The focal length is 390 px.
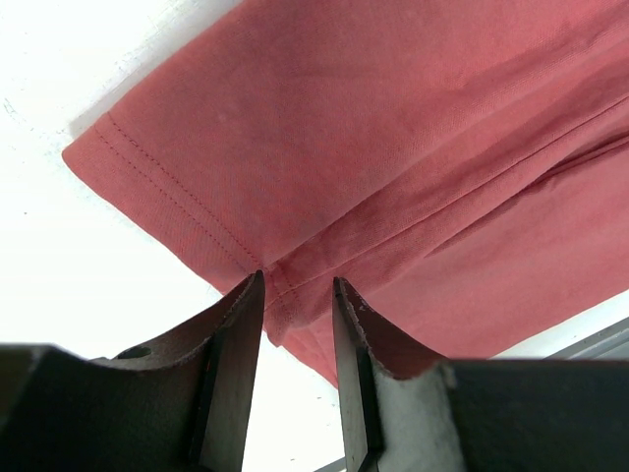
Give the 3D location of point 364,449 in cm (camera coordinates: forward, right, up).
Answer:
(6.8, 0.9, -3.7)

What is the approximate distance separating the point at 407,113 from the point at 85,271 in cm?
14.9

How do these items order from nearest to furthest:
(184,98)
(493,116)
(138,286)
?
(184,98) → (493,116) → (138,286)

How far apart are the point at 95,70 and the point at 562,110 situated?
177 mm

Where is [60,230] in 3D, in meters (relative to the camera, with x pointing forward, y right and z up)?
(0.152, -0.101, 0.003)

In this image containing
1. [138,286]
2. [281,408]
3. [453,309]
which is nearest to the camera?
[138,286]

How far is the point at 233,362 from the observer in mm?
96

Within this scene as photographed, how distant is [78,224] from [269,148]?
0.273 ft

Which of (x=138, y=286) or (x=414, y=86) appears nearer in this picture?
(x=414, y=86)

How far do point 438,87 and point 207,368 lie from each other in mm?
123

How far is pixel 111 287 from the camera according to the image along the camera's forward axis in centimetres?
17.3

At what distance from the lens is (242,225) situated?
0.153m

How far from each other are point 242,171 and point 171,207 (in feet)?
0.097

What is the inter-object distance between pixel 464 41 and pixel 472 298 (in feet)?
0.446

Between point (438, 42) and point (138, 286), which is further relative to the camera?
point (138, 286)

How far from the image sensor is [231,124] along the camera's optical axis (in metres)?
0.133

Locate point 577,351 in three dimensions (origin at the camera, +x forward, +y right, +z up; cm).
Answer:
(28.3, 19.7, -8.4)

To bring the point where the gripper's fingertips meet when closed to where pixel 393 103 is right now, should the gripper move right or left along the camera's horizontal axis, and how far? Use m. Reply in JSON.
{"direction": "right", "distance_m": 0.035}

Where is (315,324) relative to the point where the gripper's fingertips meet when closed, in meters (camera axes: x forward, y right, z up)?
(0.046, 0.007, -0.026)

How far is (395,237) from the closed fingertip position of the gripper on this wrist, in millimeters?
48

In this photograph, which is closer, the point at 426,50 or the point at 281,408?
the point at 426,50

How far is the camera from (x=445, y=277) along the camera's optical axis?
194 mm

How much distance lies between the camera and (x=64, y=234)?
15.4 centimetres

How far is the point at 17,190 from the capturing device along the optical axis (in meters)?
0.140

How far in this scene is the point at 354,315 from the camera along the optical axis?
0.101 metres

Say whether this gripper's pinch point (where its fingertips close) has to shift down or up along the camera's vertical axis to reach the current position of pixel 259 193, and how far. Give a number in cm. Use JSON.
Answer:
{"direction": "up", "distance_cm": 3.5}

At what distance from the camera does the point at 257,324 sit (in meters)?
0.131
